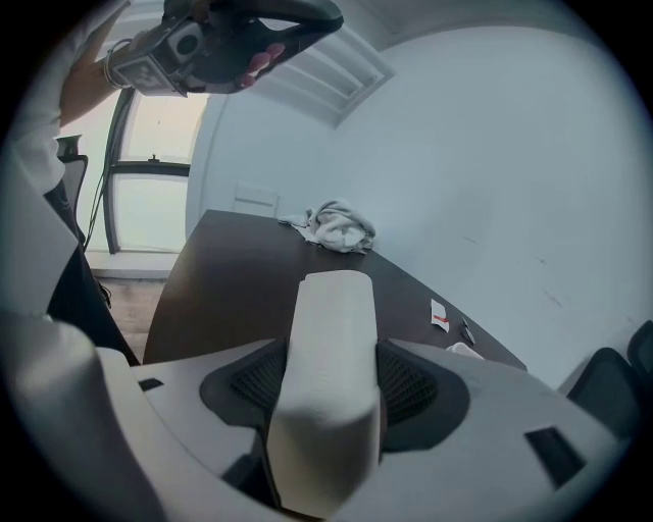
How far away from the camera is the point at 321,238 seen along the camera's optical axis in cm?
62.3

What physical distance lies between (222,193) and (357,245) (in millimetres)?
1212

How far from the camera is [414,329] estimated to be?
0.327 m

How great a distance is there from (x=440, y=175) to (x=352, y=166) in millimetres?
697

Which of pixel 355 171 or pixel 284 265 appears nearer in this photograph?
pixel 284 265

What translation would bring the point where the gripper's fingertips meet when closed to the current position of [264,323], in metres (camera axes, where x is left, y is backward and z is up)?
(0.094, -0.118, -0.042)

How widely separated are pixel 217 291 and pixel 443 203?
0.861m

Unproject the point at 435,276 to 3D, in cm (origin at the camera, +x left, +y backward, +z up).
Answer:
(-47.7, -61.6, -6.0)

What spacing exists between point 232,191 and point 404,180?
1.304m

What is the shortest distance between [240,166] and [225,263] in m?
1.216

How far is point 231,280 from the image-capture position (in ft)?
0.923

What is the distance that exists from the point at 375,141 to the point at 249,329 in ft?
4.151

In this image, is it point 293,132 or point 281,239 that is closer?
point 281,239

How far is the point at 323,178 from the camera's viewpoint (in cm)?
140.5

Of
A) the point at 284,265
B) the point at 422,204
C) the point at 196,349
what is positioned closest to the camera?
the point at 196,349

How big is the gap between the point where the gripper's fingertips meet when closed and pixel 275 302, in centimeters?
19.5

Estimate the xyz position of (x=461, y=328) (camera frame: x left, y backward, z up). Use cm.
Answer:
(-43.1, -38.9, -21.2)

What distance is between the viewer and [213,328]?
0.181 m

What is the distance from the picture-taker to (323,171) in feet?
4.634

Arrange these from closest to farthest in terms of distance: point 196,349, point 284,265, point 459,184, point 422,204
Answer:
point 196,349
point 284,265
point 459,184
point 422,204

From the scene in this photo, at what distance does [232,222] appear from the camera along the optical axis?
57.6 cm

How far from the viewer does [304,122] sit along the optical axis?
3.794 feet

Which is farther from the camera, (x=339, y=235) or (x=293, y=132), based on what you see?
(x=293, y=132)

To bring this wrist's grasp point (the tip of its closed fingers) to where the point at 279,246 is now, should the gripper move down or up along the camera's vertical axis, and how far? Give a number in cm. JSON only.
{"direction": "up", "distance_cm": 11.3}

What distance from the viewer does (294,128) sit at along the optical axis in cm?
114.5

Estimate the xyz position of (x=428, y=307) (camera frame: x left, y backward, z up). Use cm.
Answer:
(-33.0, -45.6, -14.7)

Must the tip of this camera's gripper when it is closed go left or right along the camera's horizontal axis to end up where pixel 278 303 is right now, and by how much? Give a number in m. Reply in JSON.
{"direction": "left", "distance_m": 0.088}
